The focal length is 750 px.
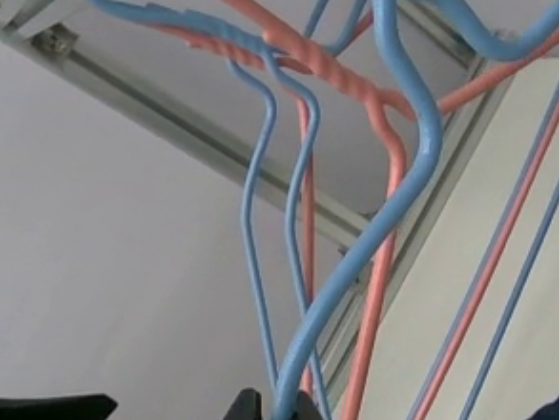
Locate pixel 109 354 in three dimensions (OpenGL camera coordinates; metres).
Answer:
(-0.197, -0.167, -0.851)

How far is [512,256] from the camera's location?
2.444 feet

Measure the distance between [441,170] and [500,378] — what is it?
0.954 ft

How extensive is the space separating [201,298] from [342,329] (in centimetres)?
17.1

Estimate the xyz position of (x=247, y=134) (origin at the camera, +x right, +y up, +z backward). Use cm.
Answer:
(-3.5, 8.0, -83.2)

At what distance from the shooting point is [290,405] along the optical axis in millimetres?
124

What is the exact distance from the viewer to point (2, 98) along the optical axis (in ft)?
2.505

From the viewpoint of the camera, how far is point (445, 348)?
2.401ft

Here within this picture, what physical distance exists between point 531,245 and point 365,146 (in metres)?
0.262

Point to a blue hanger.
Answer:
(351, 266)

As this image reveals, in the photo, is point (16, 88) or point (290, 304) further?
point (290, 304)

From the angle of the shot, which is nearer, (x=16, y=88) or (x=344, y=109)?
(x=16, y=88)

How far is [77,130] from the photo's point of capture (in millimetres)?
797

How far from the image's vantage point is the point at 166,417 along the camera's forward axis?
0.894 metres

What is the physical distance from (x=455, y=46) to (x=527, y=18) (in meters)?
0.125

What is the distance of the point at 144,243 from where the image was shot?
0.844 meters

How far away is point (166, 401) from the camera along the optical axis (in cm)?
89.0
